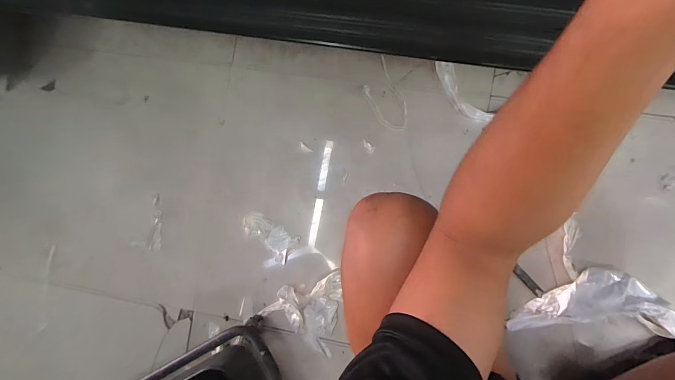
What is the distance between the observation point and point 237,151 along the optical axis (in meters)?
0.756

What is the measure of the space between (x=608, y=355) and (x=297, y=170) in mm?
767

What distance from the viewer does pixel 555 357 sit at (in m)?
0.684

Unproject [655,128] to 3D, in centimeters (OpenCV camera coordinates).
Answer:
(65.8, -12.8, 66.1)

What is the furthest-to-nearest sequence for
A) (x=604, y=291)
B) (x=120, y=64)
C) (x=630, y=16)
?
1. (x=120, y=64)
2. (x=604, y=291)
3. (x=630, y=16)

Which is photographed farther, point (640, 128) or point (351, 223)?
point (640, 128)

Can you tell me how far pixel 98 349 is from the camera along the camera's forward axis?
726mm

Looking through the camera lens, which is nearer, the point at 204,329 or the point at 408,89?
the point at 408,89

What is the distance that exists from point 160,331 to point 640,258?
1.095 m

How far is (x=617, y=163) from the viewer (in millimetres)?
679

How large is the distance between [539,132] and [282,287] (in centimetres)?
67.7

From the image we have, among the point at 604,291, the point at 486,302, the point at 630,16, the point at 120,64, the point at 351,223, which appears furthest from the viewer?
the point at 120,64

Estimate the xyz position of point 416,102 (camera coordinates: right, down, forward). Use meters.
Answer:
(0.177, -0.196, 0.718)

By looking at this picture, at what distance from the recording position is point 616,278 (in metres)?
0.650

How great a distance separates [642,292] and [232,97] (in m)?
0.969

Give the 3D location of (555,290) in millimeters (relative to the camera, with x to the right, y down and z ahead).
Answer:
(456, 210, 667)

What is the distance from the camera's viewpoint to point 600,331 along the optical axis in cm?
68.5

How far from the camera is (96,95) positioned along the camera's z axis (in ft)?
2.867

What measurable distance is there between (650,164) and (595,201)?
0.391 ft

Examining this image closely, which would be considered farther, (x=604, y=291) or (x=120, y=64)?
(x=120, y=64)

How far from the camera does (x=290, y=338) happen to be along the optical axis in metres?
0.773

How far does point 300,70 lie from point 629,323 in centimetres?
89.8

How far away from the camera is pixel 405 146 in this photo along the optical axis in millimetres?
726
